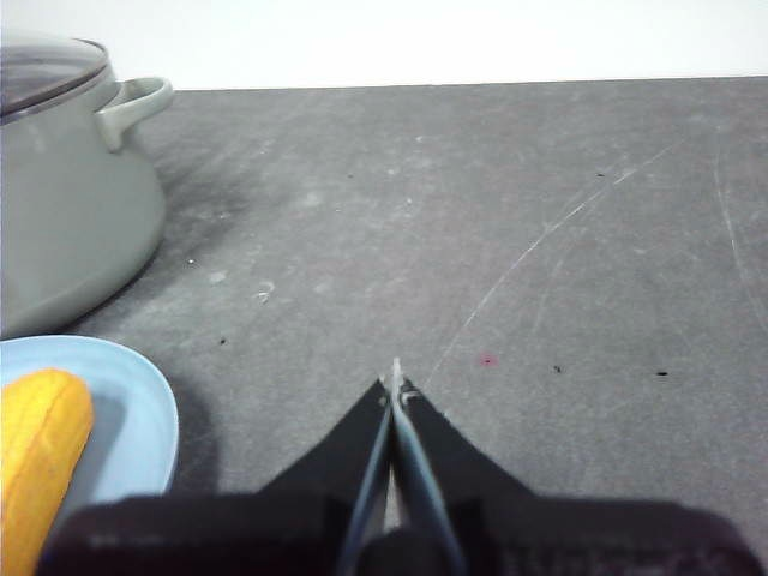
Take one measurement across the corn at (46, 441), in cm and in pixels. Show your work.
Actual size ~ 7.5 cm
Edges: (46, 536), (47, 369)
Apparent size = sqrt((47 - 46)**2 + (536 - 369)**2) = 167 px
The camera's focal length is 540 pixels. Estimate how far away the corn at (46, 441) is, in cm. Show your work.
Depth = focal length * actual size / apparent size = 540 * 7.5 / 167 = 24.3 cm
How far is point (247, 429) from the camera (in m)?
0.272
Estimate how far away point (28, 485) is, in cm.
21.6
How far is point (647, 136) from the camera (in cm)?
53.5
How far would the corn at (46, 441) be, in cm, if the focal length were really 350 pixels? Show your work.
Depth = focal length * actual size / apparent size = 350 * 7.5 / 167 = 15.7 cm
